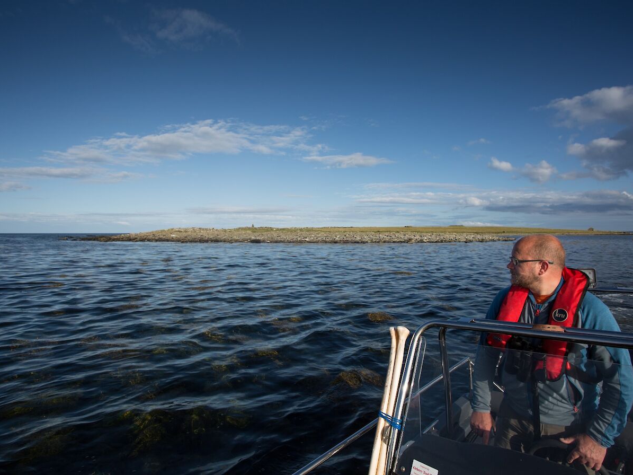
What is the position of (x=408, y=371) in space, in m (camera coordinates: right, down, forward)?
(0.69, 1.01, 2.78)

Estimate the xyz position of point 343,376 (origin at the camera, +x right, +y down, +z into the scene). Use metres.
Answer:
(0.50, 2.58, 6.90)

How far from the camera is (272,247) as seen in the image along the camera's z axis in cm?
4385

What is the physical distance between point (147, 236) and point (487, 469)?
70.2 m

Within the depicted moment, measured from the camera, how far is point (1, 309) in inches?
471

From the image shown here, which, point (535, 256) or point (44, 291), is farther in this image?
point (44, 291)

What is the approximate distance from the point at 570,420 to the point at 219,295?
42.7 feet

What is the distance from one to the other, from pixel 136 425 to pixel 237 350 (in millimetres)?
3106

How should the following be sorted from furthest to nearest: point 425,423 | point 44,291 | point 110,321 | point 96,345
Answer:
point 44,291 > point 110,321 > point 96,345 > point 425,423

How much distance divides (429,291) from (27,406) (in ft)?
42.3

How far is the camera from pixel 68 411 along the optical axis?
18.3 ft

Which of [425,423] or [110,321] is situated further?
[110,321]

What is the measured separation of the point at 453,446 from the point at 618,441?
3.35 ft

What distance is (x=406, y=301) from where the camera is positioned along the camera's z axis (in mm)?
13022

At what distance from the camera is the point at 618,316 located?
1178 centimetres

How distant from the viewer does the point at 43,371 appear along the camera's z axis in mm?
7027

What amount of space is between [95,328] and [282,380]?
5927mm

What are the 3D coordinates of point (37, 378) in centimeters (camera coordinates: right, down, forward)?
(-497, 253, 671)

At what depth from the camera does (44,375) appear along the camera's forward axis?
6.83 m

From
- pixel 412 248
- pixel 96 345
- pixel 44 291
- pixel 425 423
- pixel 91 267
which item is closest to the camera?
pixel 425 423

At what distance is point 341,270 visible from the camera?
22028 mm

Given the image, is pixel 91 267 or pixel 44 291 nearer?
pixel 44 291

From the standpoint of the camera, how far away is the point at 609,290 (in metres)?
4.70
